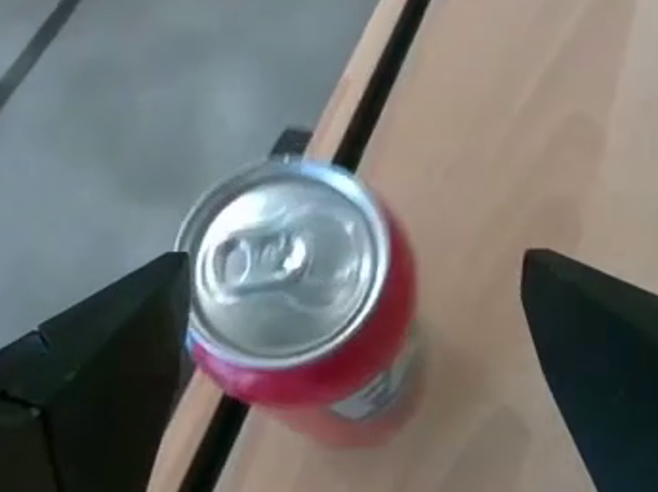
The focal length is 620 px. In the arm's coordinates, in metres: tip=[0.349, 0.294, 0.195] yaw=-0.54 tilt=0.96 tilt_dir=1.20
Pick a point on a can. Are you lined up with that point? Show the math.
Can: pixel (302, 300)
Spot straight below the gripper: (386, 340)
Error right in the picture ≈ -0.017 m
Error up in the picture ≈ 0.009 m
Picture right, in the arm's axes = (cos(yaw), sin(yaw)) = (cos(-0.54), sin(-0.54)) = (0.858, -0.514)
Picture up, in the arm's axes = (-sin(yaw), cos(yaw)) = (0.514, 0.858)
Move = error right × picture right + error up × picture up = -0.017 × (0.858, -0.514) + 0.009 × (0.514, 0.858) = (-0.010, 0.016) m
New position = tip + move = (0.349, 0.294) + (-0.010, 0.016) = (0.339, 0.310) m
Length of the move = √((-0.010)² + 0.016²) = 0.019 m
Lined up (within 0.02 m)? 0.019 < 0.02, so yes
